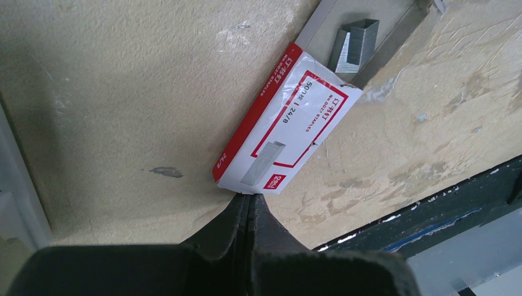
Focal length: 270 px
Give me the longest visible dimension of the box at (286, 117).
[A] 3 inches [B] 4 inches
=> A
